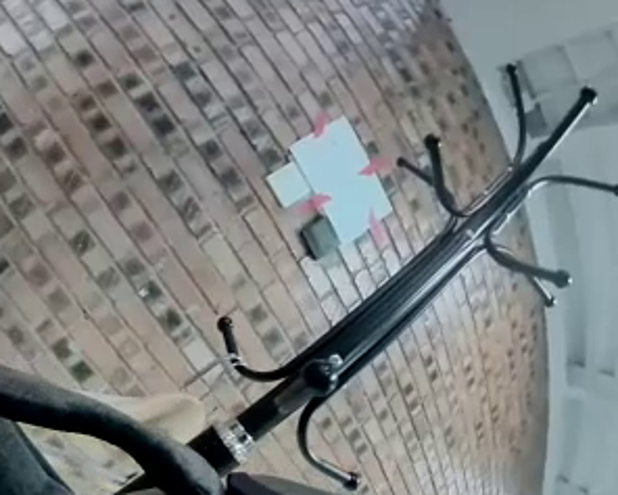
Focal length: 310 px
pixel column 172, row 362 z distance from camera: 0.66 meters.
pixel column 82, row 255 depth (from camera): 0.58 meters.
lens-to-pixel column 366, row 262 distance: 0.96 meters.
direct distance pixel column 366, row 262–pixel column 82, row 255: 0.76 meters.
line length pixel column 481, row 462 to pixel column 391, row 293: 1.63 meters.
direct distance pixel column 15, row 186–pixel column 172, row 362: 0.55 meters.
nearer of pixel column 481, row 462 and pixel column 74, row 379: Pixel column 74, row 379.
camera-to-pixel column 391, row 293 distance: 0.37 meters.
